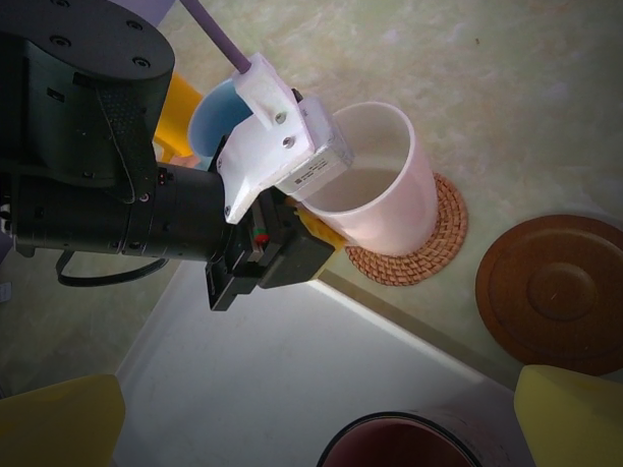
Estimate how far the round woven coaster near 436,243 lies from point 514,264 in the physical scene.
0.06m
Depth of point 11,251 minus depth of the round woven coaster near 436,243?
0.33m
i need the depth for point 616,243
0.26m
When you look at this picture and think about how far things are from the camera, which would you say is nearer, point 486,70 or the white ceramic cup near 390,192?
The white ceramic cup near 390,192
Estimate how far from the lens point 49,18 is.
0.14m
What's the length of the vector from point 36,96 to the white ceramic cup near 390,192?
0.17m
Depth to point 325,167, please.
0.20m
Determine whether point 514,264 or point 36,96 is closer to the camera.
Point 36,96
